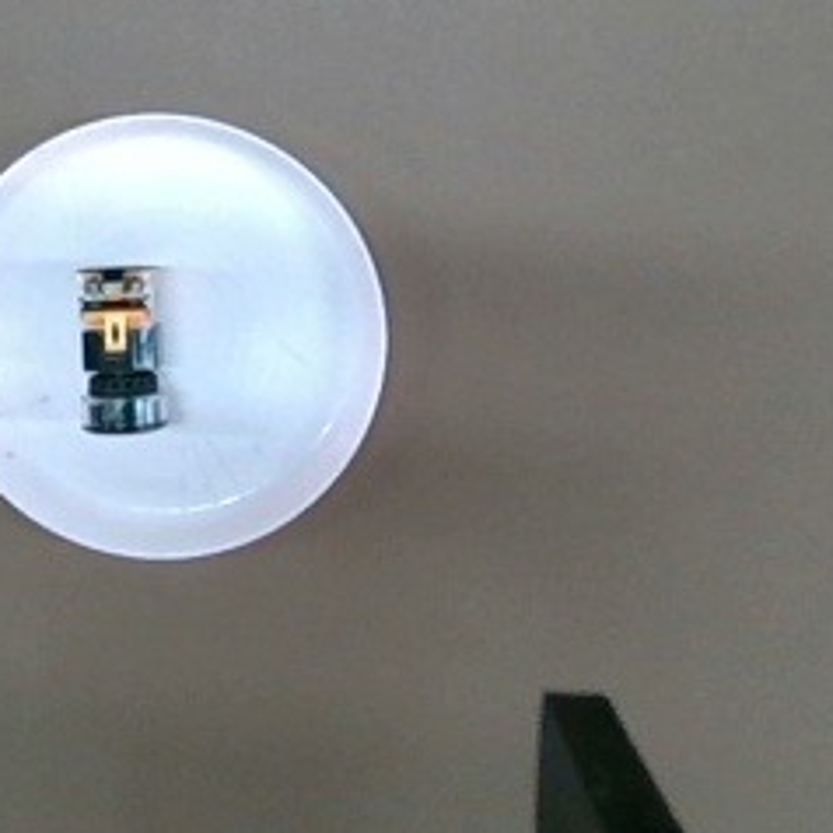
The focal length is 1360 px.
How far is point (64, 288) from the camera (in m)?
0.564
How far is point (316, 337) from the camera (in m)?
0.564
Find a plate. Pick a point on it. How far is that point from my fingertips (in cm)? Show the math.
Where the fingertips would meet: pixel (154, 727), depth ≈ 16.4 cm
Plate: pixel (285, 330), depth ≈ 56.4 cm
Ahead = object depth - fingertip depth = 56.4 - 16.4 = 40.0 cm
Right of the fingertips ≈ 2.8 cm
Down from the fingertips ≈ -2.0 cm
Total distance = √(ahead² + right² + down²) = √(40.0² + 2.8² + (-2.0)²) = 40.1 cm
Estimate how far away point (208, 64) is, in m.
0.553
